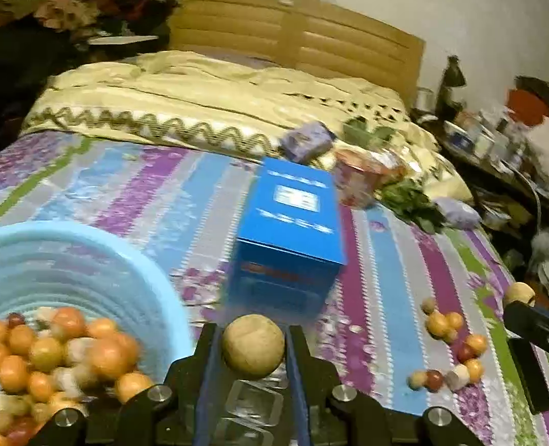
Measured from the camera, the surface at (391, 274) is 53.9 cm away.
The z-distance from the camera to the surface at (243, 266) is 23.0 cm.
Compared with the round tan fruit located at (251, 346), the surface at (422, 28) is farther from the lens by 131.0 cm.
The photo places the blue box located at (287, 225) at a depth of 24.7 cm.
Out of the surface at (253, 239) and the surface at (489, 141), the one further from the camera is the surface at (489, 141).
Between the surface at (168, 150) and the surface at (291, 77), the lens is nearest to the surface at (168, 150).
The straight-line distance between the blue box located at (287, 225) and the round tan fruit located at (251, 346) is 14.7 cm.
